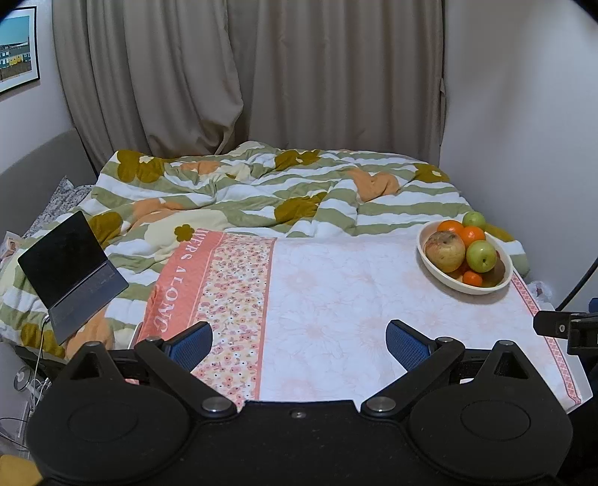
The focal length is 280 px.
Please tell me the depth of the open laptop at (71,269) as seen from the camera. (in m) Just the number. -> 0.697
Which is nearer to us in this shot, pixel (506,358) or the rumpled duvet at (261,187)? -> pixel (506,358)
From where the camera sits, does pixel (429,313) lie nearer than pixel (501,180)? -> Yes
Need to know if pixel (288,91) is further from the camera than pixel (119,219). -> Yes
